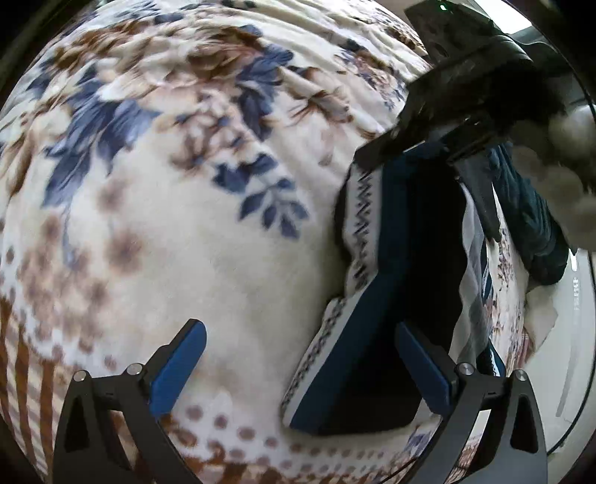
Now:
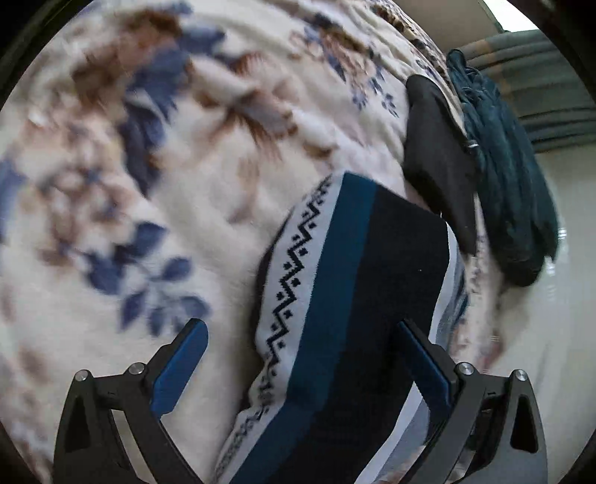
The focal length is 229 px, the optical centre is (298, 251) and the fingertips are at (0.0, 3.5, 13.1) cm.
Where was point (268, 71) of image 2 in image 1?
[328, 80]
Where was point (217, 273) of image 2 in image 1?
[311, 193]
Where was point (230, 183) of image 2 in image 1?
[316, 143]
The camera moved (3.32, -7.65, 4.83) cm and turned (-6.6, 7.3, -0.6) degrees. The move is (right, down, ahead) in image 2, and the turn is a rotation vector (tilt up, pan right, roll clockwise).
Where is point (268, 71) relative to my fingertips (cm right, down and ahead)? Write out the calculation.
In image 1: (328, 80)
Lens distortion: too large to triangulate
Depth by eye ≈ 13.7 cm
Right of the camera ≈ -2.4 cm
Down from the camera ≈ -14.2 cm
From the fingertips = (right, down, depth) - fingertips = (-2.4, -14.2, 13.7) - (0.0, 3.5, 13.1) = (-2.4, -17.7, 0.6) cm
Is that point where the fingertips would close? no
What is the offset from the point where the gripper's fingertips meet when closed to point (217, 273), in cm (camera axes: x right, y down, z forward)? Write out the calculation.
In image 1: (311, 193)
Lens distortion: small
Corrected for the turn = (311, 193) rotated by (6.6, -7.3, 0.6) degrees = (282, 164)
Parallax in y = 164 - 273 = -109 px
Pixels from centre = 164 - 251 = -87 px
Depth = (focal length * move down - pixels from centre * move ahead) / parallax = (229 * (-7.65) - (-87) * 4.83) / (-109) = (-1751.85 - (-420.21)) / (-109) = -1331.64 / (-109) = 12.2 cm
Right of the camera ≈ -4.5 cm
Down from the camera ≈ 1.2 cm
From the fingertips = (right, down, depth) - fingertips = (-4.5, 1.2, 12.2) - (0.0, 3.5, 13.1) = (-4.5, -2.3, -0.9) cm
Is that point where the fingertips would close? no
